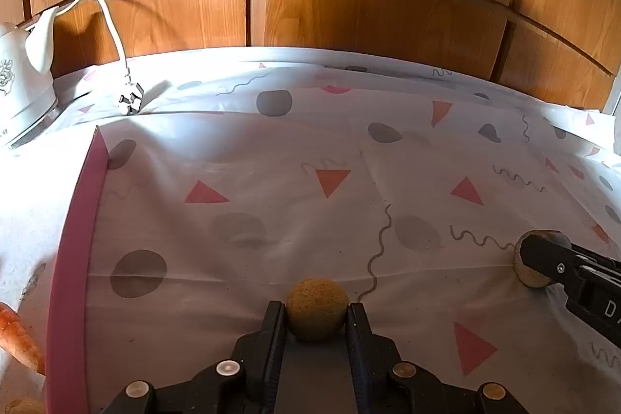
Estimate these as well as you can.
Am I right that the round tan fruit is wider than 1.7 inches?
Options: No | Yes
No
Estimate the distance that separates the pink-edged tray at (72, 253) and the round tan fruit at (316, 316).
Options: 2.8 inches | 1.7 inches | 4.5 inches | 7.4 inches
4.5 inches
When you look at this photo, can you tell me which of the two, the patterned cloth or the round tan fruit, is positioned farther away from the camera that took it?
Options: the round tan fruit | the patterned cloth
the patterned cloth
